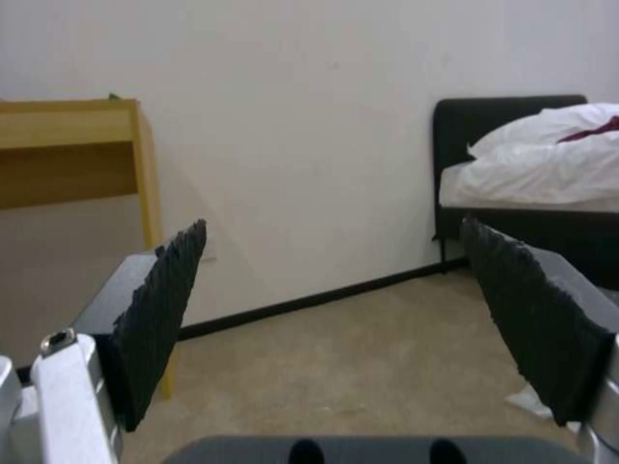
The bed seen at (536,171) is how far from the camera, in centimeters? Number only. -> 133.4
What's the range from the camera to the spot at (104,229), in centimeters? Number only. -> 138.7
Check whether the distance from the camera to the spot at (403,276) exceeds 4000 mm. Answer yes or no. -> no
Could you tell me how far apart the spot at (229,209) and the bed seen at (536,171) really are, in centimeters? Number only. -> 139.0
